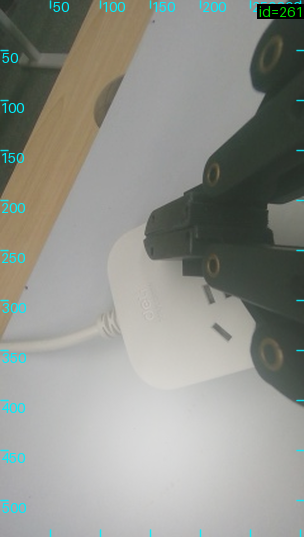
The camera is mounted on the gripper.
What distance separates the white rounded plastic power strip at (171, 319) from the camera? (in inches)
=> 4.3 inches
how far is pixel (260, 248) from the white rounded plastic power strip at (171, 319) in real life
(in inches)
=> 2.3 inches
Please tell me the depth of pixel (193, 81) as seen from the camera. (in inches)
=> 6.6 inches
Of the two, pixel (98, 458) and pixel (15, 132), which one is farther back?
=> pixel (15, 132)
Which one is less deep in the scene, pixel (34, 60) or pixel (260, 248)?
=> pixel (260, 248)
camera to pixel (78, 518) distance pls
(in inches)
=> 5.4 inches
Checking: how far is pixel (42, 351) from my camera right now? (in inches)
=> 6.6 inches
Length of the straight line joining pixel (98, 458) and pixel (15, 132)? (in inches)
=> 63.2 inches
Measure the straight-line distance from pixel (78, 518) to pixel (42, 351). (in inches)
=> 3.4 inches
